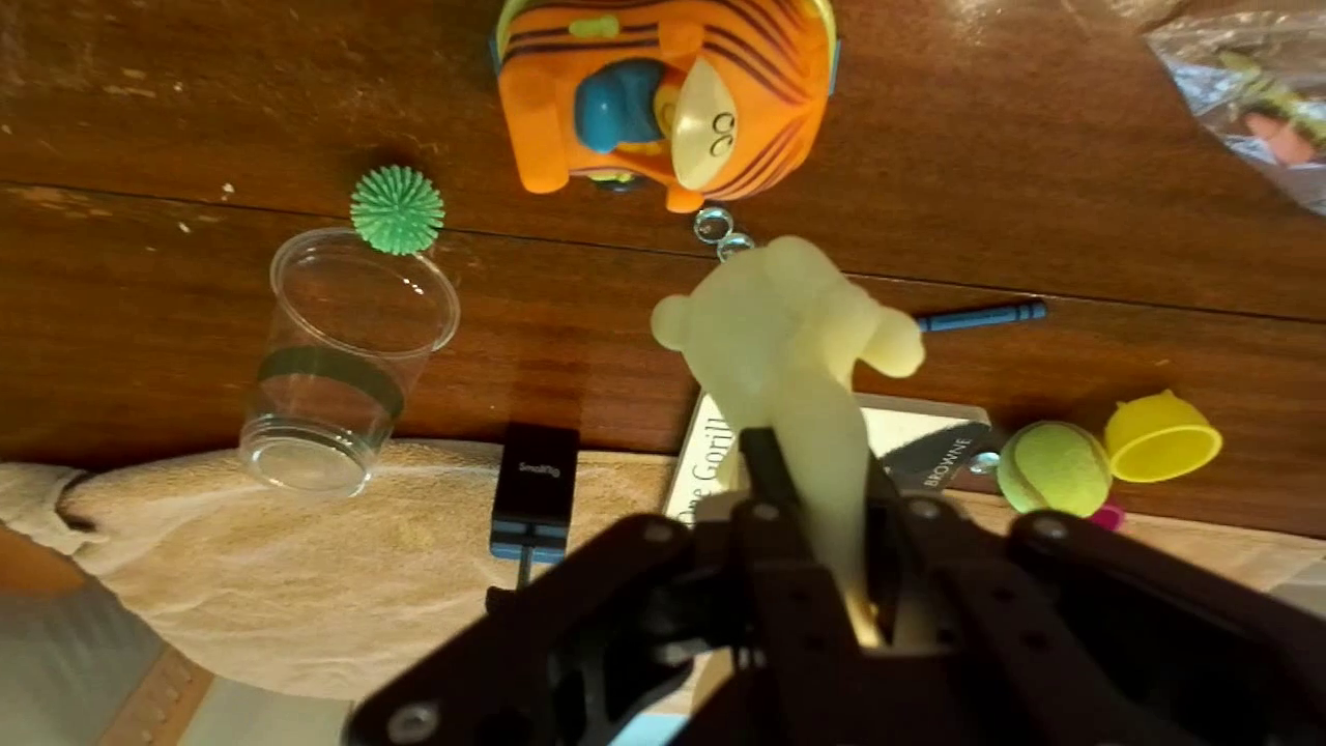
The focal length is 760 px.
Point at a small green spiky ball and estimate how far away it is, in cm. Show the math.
Location: (398, 213)
Endpoints: (366, 241), (427, 180)
Apparent size = √((427 − 366)² + (241 − 180)²) = 86 px
Physical size ≈ 3.7 cm
Distance = focal length × physical size / apparent size = 760 × 3.7 / 86 = 32.7 cm
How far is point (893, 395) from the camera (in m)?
0.46
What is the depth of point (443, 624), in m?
0.74
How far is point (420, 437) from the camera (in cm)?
50.2
